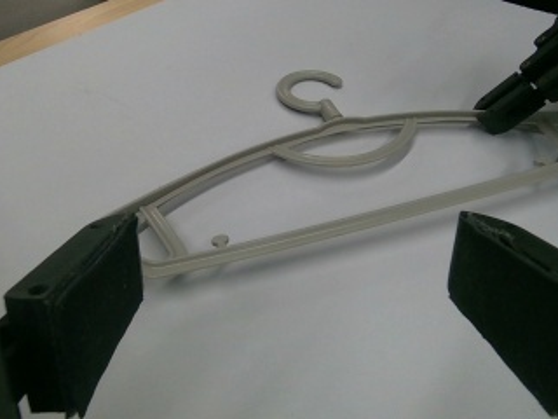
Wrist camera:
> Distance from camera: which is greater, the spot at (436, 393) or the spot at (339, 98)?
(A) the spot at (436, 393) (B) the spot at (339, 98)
(B)
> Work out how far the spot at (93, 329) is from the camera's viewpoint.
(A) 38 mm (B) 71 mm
(B)
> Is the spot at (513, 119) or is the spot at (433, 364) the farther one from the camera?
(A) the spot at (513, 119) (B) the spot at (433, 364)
(A)
